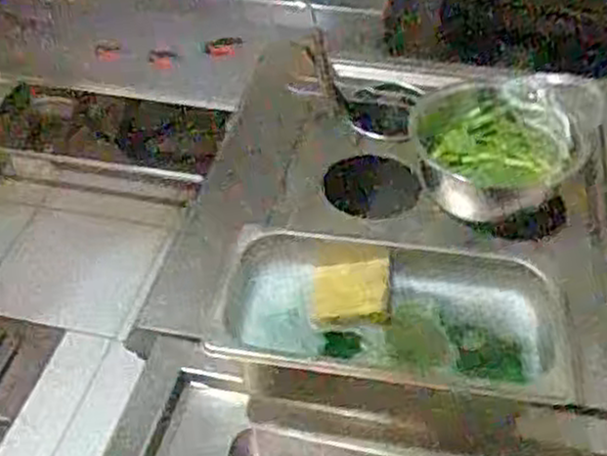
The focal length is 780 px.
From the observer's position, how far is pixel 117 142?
189.6 cm

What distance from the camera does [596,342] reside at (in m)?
0.807

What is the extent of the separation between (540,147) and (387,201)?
20.2cm

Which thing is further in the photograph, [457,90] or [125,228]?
[125,228]

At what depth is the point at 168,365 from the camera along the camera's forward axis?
2.619 feet

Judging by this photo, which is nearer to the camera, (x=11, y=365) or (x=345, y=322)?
(x=345, y=322)

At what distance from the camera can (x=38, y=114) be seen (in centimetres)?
192.1

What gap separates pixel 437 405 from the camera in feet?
2.477

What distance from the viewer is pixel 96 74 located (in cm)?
167.5

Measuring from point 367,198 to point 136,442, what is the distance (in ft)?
1.510

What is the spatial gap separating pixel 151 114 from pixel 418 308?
113.3 centimetres

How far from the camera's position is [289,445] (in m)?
0.769

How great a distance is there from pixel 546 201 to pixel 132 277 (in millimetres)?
1412

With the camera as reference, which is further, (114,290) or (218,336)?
(114,290)

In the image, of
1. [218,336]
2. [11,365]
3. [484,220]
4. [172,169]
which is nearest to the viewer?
[218,336]

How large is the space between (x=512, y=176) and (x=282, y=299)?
1.187 feet

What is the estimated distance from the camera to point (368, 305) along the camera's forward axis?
2.468 feet

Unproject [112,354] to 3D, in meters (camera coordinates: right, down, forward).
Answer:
(-0.455, 0.302, 1.850)

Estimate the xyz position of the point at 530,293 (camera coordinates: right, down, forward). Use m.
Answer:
(0.225, 0.065, 0.777)

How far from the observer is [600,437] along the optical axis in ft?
2.391

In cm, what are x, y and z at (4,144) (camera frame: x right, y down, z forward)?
(-77.7, -21.7, 200.7)

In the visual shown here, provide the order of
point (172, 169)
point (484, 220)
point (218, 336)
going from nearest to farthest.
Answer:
point (218, 336) < point (484, 220) < point (172, 169)

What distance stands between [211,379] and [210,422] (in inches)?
1.75
